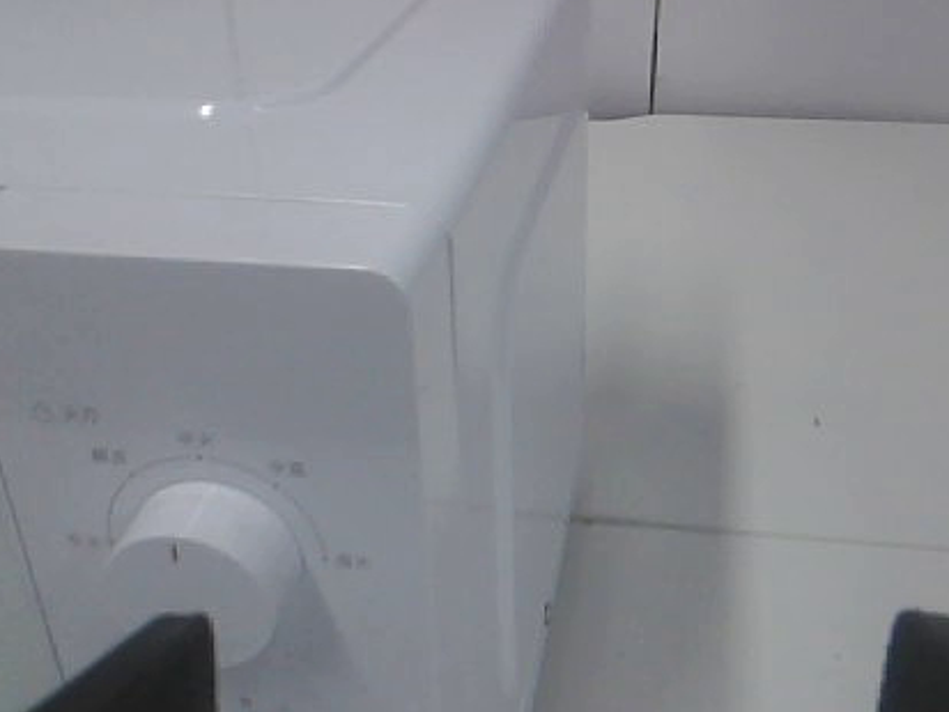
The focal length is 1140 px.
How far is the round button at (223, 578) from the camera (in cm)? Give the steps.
True span ~ 3.5 cm
Opposite edges: (128, 531), (284, 609)
Span in pixels = sqrt((284 - 128)**2 + (609 - 531)**2) = 174 px
Depth = focal length * true span / span in pixels = 1140 * 3.5 / 174 = 22.9 cm
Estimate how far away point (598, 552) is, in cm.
53.3
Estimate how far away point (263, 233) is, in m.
0.225
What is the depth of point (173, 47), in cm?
33.3
